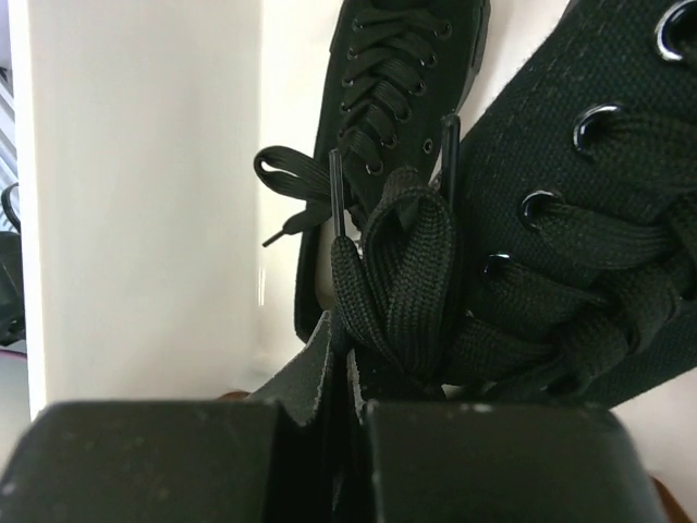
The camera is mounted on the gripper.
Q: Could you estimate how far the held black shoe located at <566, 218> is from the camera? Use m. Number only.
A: 0.107
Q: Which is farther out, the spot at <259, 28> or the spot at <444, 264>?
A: spot at <259, 28>
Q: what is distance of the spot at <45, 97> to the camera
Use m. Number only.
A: 0.165
